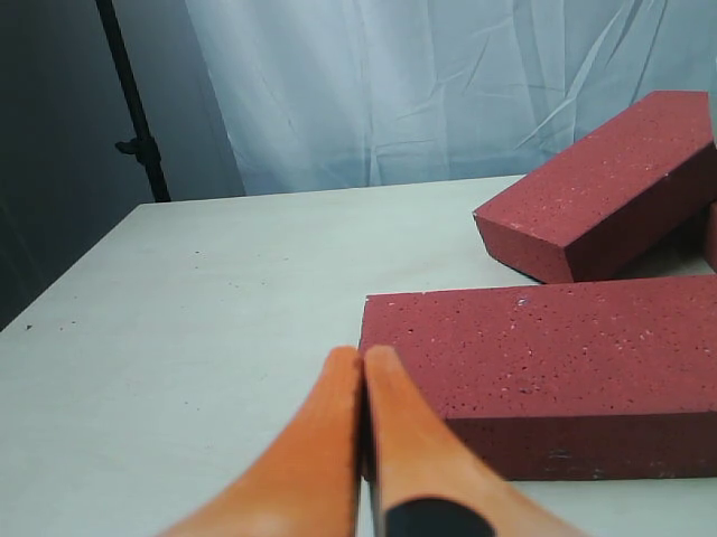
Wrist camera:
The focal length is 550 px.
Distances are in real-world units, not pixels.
- Can you estimate how far the spot at pixel (171,187) is from the spot at pixel (710,132)?
- 67.6cm.
- The spot at pixel (491,25) further away than the spot at pixel (184,131)?
- No.
- Distance of the spot at pixel (523,232) from the lens?
- 44.6cm.
- Looking at this photo, is the spot at pixel (710,132) farther from the camera than the spot at pixel (132,241)?
- No.
- How far does the camera sit from the spot at pixel (171,187)?
- 82.5cm.
- The spot at pixel (132,241) is how far from the spot at pixel (523,232)?
- 46.3cm.
- From the viewpoint of this shot, is the spot at pixel (279,275) under 100cm away?
- Yes.
